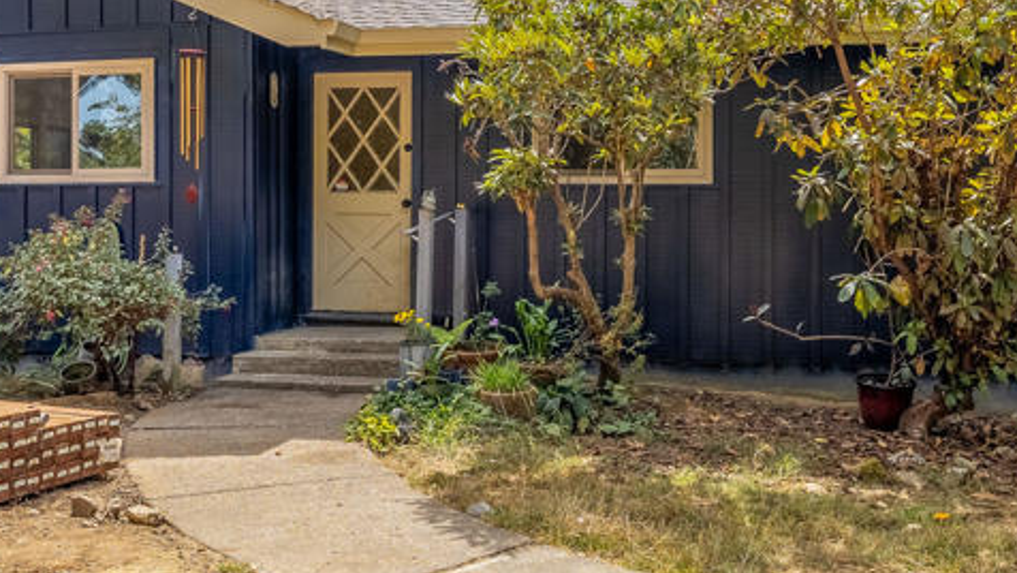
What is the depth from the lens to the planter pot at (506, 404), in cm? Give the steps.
Opposite edges: (475, 395), (537, 395)
Actual size across the line of sight ≈ 35.5 cm
Apparent size = 537 − 475 = 62 px
Focal length ≈ 1100 px
Depth = focal length × actual size ÷ apparent size = 1100 × 35.5 ÷ 62 = 629.8 cm
